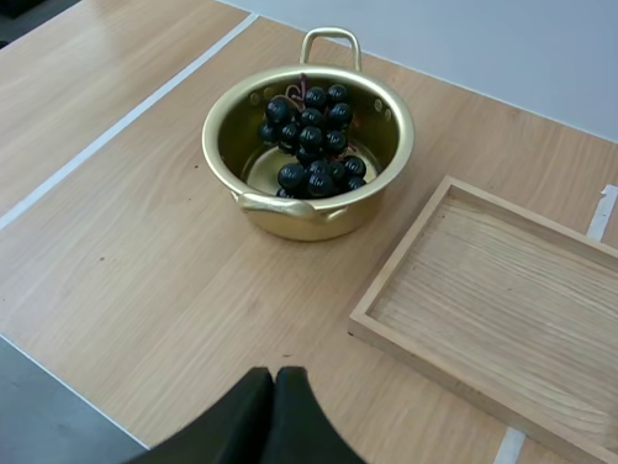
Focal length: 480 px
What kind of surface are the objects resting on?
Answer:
A light wood-grain tabletop
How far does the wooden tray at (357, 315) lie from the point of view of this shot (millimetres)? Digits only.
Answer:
333
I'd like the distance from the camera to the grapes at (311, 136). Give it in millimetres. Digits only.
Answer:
384
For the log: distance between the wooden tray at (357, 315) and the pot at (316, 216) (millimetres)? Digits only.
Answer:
75
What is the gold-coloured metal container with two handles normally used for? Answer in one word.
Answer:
Cooking
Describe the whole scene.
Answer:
A gold-coloured pot holding a bunch of dark grapes sits on a light wood-grain table. An empty, shallow wooden tray lies to the right, partly out of view. White strips run across the tabletop, and the black tips of a gripper show at the bottom edge.
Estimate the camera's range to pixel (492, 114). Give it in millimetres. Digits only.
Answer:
486
